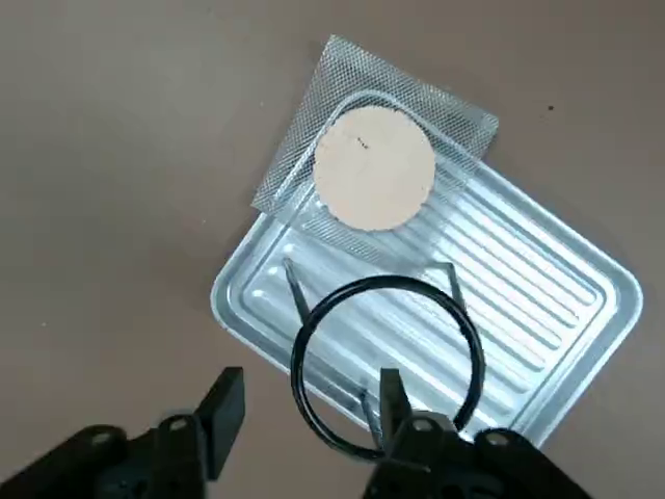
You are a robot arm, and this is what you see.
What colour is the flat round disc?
The disc is a pale cream or beige colour.
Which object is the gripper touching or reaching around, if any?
The gripper's right jaw is at the edge of the black ring with legs, and it appears to be touching or overlapping it.
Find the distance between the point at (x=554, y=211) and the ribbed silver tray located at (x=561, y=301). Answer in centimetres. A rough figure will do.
7 cm
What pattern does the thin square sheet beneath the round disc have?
It has a fine mesh pattern, like a wire gauze.
